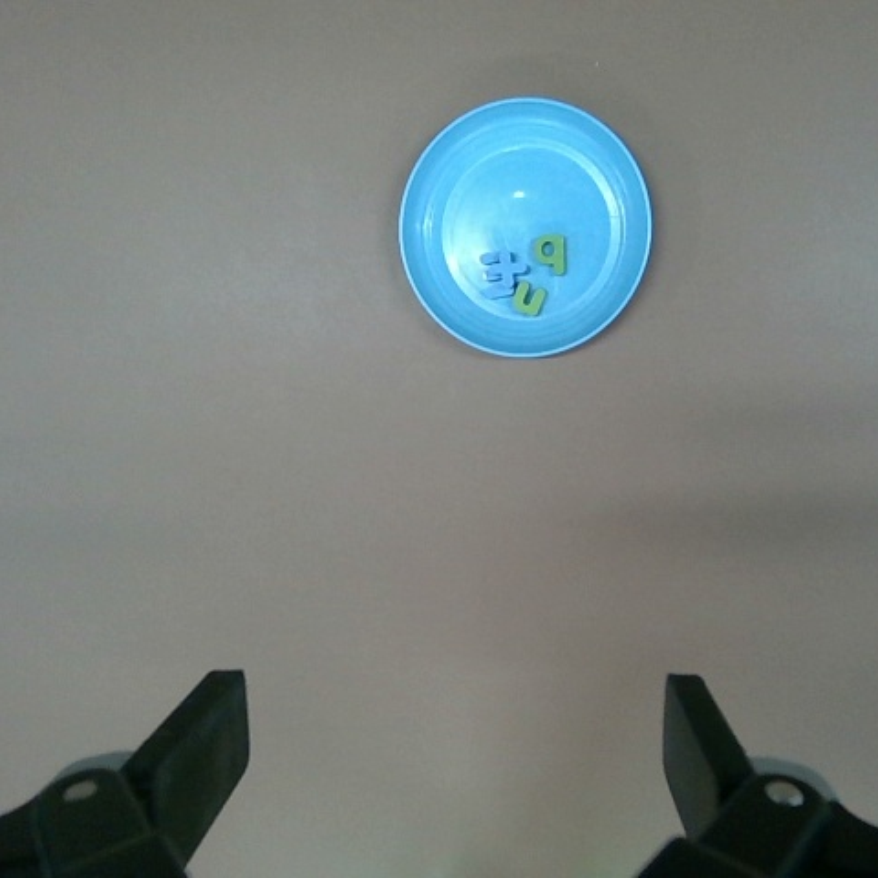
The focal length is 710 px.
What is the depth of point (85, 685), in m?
0.673
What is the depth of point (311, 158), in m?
0.582
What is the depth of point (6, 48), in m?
0.584
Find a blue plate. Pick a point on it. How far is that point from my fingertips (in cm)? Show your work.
Where the fingertips would meet: pixel (455, 714), depth ≈ 16.4 cm
Blue plate: pixel (524, 209), depth ≈ 57.3 cm
Ahead = object depth - fingertip depth = 57.3 - 16.4 = 40.9 cm
Right of the fingertips ≈ 3.0 cm
Down from the fingertips ≈ -25.4 cm
Distance = √(ahead² + right² + down²) = √(40.9² + 3.0² + (-25.4)²) = 48.2 cm
